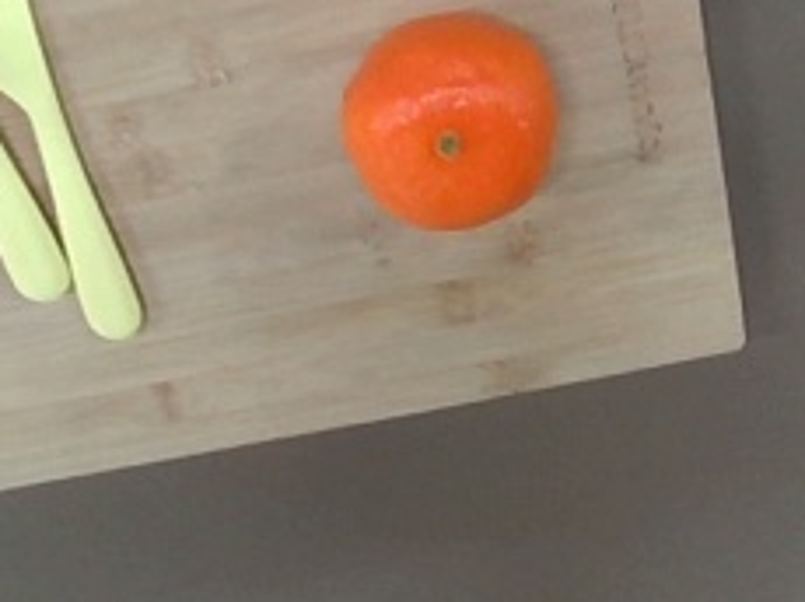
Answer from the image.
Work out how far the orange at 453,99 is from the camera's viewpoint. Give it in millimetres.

It's roughly 440 mm from the lens.

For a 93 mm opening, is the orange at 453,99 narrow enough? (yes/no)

Yes.

